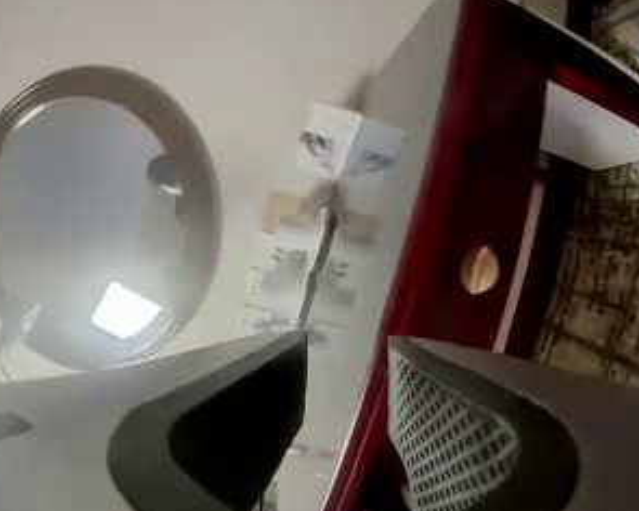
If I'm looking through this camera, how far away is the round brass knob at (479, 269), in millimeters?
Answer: Roughly 280 mm.
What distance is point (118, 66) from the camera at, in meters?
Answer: I'd estimate 0.700 m.
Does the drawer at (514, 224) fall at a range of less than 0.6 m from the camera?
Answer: yes
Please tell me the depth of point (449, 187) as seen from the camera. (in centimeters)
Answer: About 25.3 cm from the camera.
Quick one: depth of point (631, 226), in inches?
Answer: About 25.8 in.
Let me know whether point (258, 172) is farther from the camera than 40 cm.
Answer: yes
